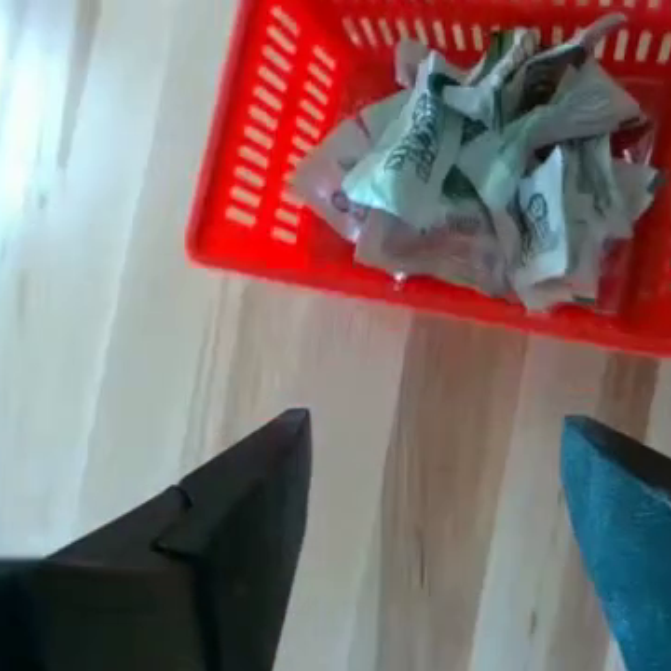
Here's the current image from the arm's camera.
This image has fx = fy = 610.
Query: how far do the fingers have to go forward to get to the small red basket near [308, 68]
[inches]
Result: about 5.7 in
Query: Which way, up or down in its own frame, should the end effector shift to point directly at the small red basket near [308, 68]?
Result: up
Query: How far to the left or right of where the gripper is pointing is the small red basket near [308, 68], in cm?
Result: 4.1 cm left
